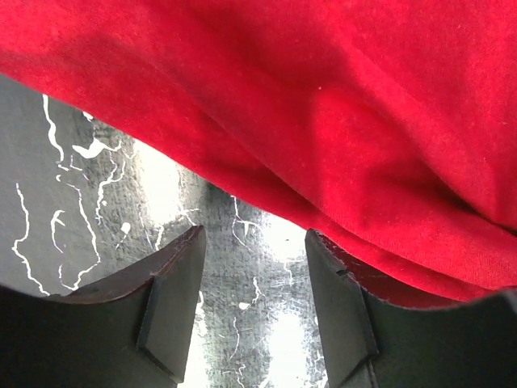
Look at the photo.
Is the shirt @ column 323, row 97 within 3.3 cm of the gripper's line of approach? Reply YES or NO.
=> NO.
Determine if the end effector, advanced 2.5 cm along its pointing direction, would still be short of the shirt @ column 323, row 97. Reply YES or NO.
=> YES.
